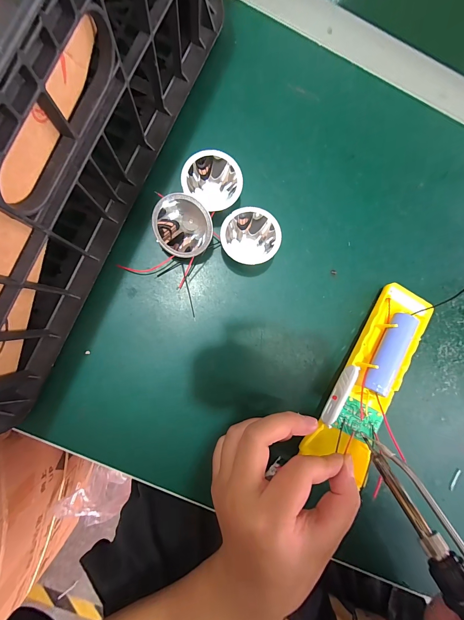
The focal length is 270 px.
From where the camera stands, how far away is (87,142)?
0.149m

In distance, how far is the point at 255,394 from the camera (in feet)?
0.743

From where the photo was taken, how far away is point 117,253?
21.0 cm

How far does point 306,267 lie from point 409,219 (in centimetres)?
10.6

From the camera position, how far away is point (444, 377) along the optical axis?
0.238 metres

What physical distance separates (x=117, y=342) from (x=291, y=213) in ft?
0.601

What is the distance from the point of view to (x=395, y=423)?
0.235 m

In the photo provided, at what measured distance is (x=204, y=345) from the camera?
221mm

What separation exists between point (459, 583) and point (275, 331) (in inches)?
6.89

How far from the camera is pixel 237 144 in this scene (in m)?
0.228

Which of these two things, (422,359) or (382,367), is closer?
(382,367)

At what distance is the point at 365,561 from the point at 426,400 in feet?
0.604

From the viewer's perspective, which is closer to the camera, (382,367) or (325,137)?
(382,367)

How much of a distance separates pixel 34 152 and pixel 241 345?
0.580 ft

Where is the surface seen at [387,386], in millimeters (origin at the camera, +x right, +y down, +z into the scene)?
(116, 57, 199)

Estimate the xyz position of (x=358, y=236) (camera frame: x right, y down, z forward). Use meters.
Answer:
(0.113, -0.066, 0.237)

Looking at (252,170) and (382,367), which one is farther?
(252,170)

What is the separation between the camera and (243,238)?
0.202 metres

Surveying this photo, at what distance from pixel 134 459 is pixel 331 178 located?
0.290m

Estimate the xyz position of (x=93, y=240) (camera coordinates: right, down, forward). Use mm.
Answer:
(-106, -53, 205)

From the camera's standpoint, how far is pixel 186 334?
0.220 metres
